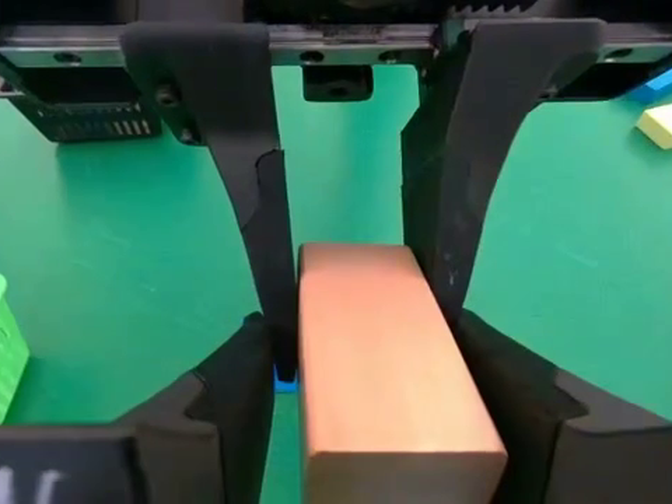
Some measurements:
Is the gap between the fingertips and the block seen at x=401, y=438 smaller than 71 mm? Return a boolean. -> true
